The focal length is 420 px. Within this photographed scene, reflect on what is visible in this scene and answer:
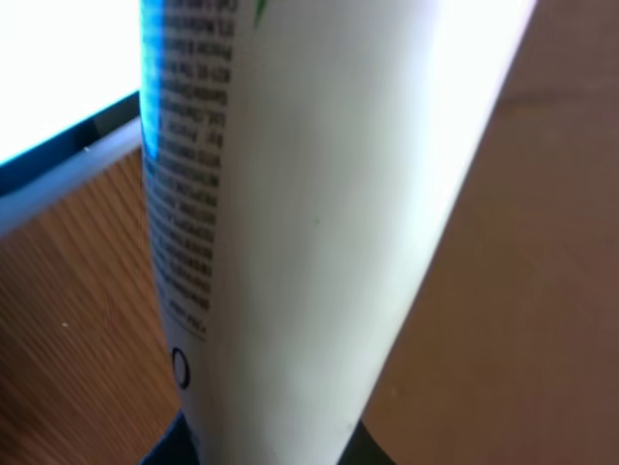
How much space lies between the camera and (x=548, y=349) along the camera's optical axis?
0.26 meters

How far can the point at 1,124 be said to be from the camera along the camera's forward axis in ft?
0.27

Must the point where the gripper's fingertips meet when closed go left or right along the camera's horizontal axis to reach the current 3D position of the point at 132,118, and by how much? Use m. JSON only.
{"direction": "left", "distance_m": 0.037}

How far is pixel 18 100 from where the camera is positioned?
0.08 meters

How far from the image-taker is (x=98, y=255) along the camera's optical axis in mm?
190

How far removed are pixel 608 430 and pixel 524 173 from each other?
192 millimetres

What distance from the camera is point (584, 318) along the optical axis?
0.24m

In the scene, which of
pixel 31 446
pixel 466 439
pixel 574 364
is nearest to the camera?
pixel 31 446

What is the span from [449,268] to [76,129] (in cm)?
20.1

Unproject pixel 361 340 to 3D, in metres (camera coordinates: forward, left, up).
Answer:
(0.059, -0.007, -0.015)

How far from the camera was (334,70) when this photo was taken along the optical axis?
47mm

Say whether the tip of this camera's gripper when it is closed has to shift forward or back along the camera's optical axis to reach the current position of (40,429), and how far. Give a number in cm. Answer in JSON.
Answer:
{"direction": "forward", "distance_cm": 6.0}

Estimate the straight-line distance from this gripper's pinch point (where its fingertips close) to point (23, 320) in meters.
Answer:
0.12

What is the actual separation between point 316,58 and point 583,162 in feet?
0.61

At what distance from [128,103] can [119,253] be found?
11.8 centimetres

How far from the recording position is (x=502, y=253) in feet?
0.75

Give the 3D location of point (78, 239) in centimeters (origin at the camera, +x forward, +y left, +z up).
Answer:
(17.9, 10.5, -0.3)

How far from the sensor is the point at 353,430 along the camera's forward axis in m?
0.07

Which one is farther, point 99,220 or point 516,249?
point 516,249

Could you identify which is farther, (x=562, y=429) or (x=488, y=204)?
(x=562, y=429)

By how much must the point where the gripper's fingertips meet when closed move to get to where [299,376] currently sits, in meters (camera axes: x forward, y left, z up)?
(-0.037, -0.009, 0.015)

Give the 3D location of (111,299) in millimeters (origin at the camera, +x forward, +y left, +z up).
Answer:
(196, 97, -33)

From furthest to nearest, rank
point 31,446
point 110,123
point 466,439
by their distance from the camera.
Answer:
point 466,439, point 31,446, point 110,123

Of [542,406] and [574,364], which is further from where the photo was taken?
[542,406]

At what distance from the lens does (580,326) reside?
0.24 m

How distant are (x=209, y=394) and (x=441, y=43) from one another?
5.5 centimetres

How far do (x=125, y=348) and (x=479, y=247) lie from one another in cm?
18.9
